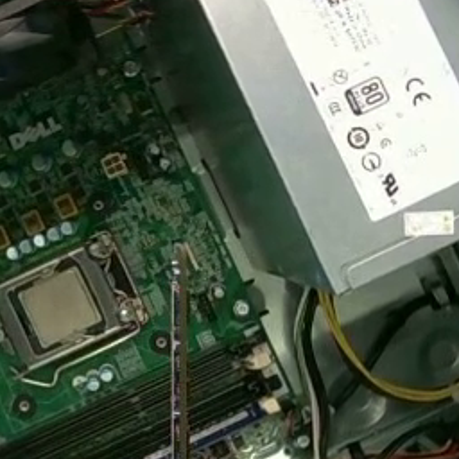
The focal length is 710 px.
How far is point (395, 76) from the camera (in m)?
0.21
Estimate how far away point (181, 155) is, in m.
0.36
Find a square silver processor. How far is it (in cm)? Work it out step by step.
Position in the image: (74, 305)
Edges: (6, 340), (129, 278)
Size in pixels = √((129 - 6)² + (340 - 278)²) = 138 px
Real size ≈ 6.8 cm
Distance = focal length × real size / size in pixels = 710 × 6.8 / 138 = 35.0 cm
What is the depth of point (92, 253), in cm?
35.1
